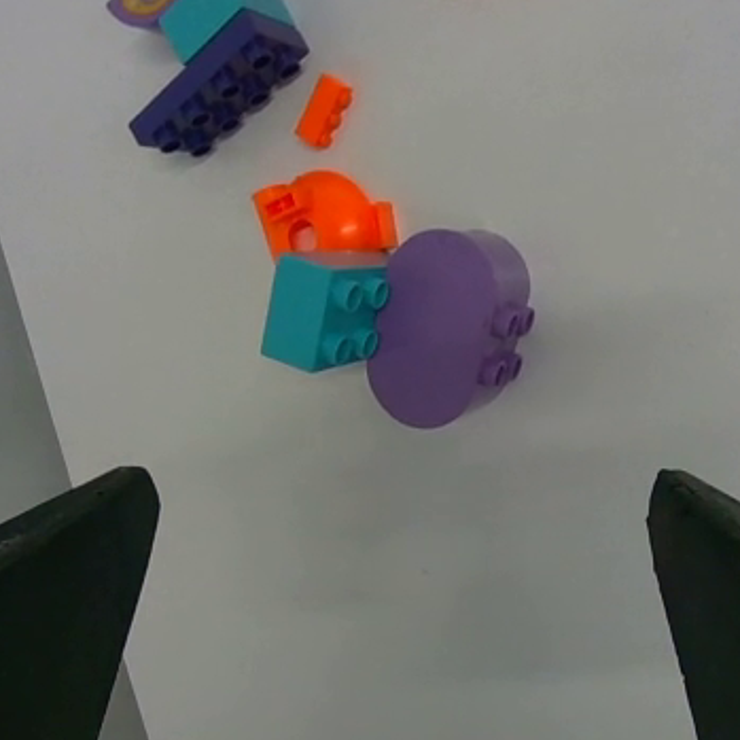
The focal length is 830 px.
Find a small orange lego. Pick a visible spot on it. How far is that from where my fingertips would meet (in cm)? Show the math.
Where the fingertips would meet: at (397, 486), depth ~ 14.9 cm
Small orange lego: at (331, 96), depth ~ 29.0 cm
Ahead = object depth - fingertip depth = 29.0 - 14.9 = 14.1 cm
Right of the fingertips ~ -2.9 cm
Down from the fingertips ~ -12.1 cm
Straight-line distance = sqrt(ahead**2 + right**2 + down**2) = sqrt(14.1**2 + (-2.9)**2 + (-12.1)**2) = 18.8 cm
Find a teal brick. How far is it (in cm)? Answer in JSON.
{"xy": [327, 300], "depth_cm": 23.6}
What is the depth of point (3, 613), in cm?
9.9
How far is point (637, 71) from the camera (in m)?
0.25
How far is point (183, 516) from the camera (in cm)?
35.9
